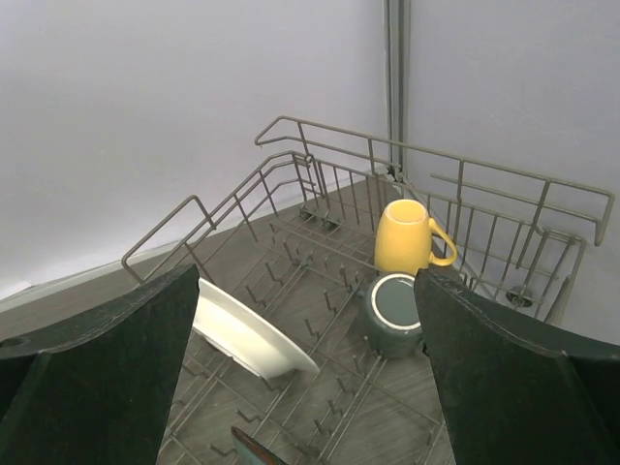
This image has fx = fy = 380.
Which is closer to the camera if you compare the surface at (389,79) and the surface at (308,445)? Answer: the surface at (308,445)
Depth-wise, which is further back, the surface at (479,367) or the surface at (103,255)? Answer: the surface at (103,255)
Depth estimate for the surface at (212,48), please. I need it in centimeters. Round it. Say it as you would aloud. Answer: fifty-six centimetres
How far is the surface at (268,51) from me, looking through this camera? I need it in centimeters. Round it. Say it as you would aloud. Answer: fifty-nine centimetres
Work out how far the surface at (2,162) is from the camera's viewpoint. I need it in centimeters. Round it. Say it as you would aloud. Answer: fifty-eight centimetres
